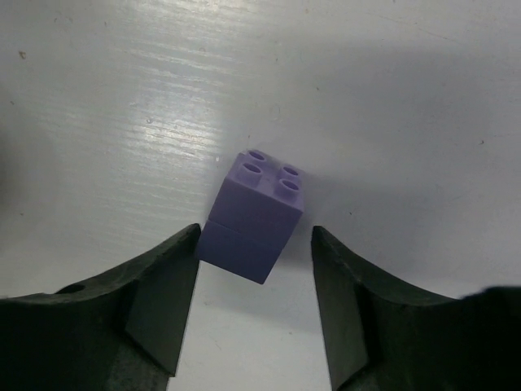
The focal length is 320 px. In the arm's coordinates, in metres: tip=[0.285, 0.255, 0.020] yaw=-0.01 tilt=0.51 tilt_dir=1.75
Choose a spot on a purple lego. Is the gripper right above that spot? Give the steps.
Purple lego: at (257, 209)
Where the gripper would land: (255, 233)
Offset right in the picture ≈ 0.005 m
Offset up in the picture ≈ 0.024 m
Picture right, in the arm's axes = (cos(yaw), sin(yaw)) = (cos(-0.01), sin(-0.01)) = (1.000, -0.010)
Picture up, in the arm's axes = (-sin(yaw), cos(yaw)) = (0.010, 1.000)
Move = offset right · picture right + offset up · picture up = 0.005 · (1.000, -0.010) + 0.024 · (0.010, 1.000) = (0.005, 0.024) m
New position = tip + move = (0.285, 0.255) + (0.005, 0.024) = (0.290, 0.279) m
Distance to move = √(0.005² + 0.024²) = 0.025 m
Lined up (within 0.02 m)? 0.025 ≥ 0.02, so no
